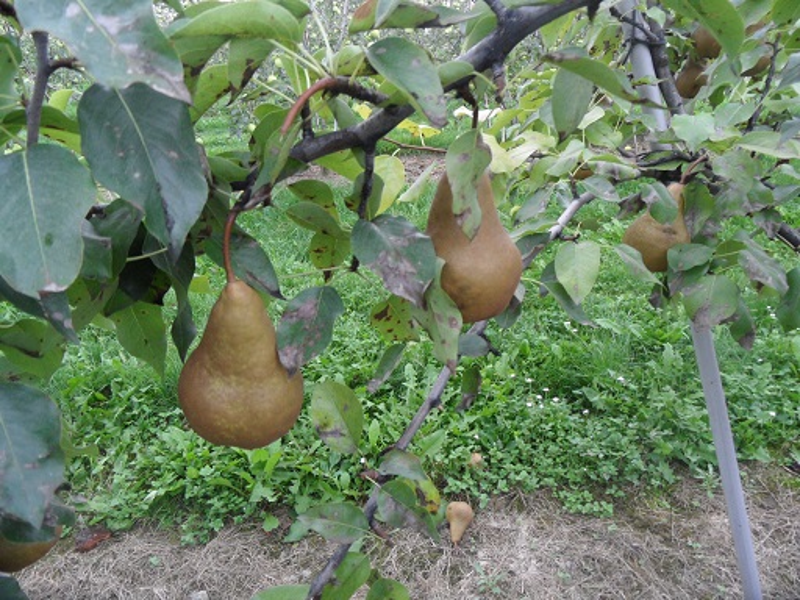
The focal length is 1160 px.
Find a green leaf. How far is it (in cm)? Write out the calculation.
Position in the image: (146, 157)
Endpoints: (99, 86), (189, 227)
Span in the image = √((189 - 99)² + (227 - 86)²) = 167 px
Physical span ≈ 8.2 cm
Depth = focal length · physical span / span in the image = 1160 · 8.2 / 167 = 57.0 cm
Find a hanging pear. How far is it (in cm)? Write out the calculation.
Position in the image: (238, 372)
Endpoints: (232, 210), (244, 447)
Span in the image = √((244 - 232)² + (447 - 210)²) = 237 px
Physical span ≈ 13.9 cm
Depth = focal length · physical span / span in the image = 1160 · 13.9 / 237 = 68.0 cm
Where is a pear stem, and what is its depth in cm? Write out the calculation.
Position in the image: (228, 244)
Endpoints: (228, 282), (233, 207)
Span in the image = √((233 - 228)² + (282 - 207)²) = 75 px
Physical span ≈ 4.2 cm
Depth = focal length · physical span / span in the image = 1160 · 4.2 / 75 = 65.0 cm
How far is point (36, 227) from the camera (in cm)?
54.6
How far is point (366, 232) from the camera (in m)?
0.665
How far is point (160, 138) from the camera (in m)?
0.569
